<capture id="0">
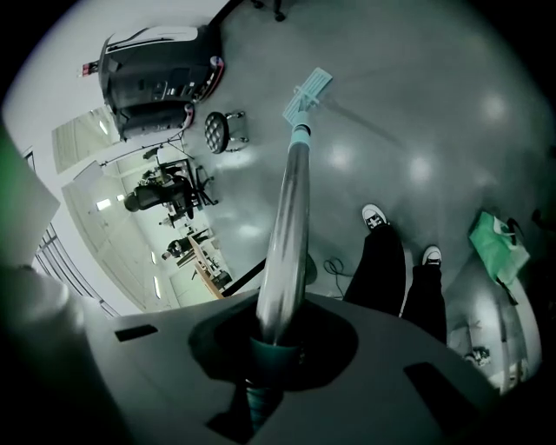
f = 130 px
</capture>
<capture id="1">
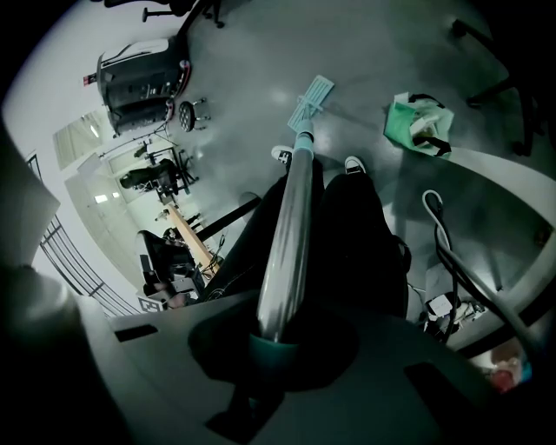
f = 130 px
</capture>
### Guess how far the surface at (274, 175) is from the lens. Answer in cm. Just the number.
105

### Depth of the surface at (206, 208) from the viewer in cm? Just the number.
256

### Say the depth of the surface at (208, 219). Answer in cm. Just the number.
290

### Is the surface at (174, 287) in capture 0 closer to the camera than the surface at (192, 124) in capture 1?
no

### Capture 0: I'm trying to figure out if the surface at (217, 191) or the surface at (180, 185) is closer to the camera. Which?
surface at (180, 185)

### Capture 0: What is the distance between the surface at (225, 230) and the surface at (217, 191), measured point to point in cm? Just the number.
75

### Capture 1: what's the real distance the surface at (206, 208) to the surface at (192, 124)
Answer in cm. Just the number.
181

